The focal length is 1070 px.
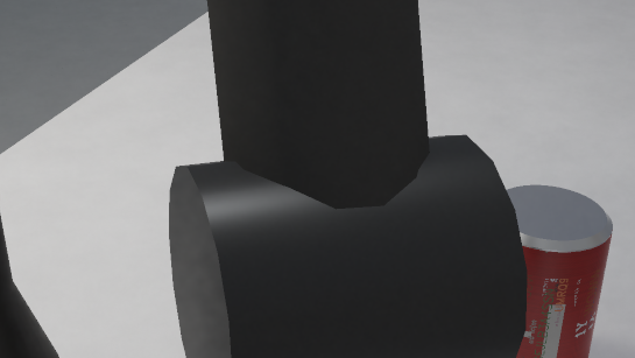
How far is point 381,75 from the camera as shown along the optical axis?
1.147 feet

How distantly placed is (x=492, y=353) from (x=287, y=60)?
12.2cm

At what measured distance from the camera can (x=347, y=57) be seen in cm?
34.5

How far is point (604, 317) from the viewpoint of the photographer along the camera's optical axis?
712 millimetres

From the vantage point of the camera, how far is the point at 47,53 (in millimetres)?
2836

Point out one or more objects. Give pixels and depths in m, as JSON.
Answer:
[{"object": "can", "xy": [557, 288], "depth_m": 0.593}]

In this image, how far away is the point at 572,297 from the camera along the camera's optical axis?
1.960ft

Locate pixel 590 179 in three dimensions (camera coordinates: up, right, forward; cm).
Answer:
(0.0, 23.0, 89.6)

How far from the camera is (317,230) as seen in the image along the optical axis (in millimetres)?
341

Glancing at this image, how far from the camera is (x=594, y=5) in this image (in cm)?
132.1

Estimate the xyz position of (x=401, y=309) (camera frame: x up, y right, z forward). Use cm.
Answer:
(-4.2, 2.7, 34.5)

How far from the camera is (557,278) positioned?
0.589m
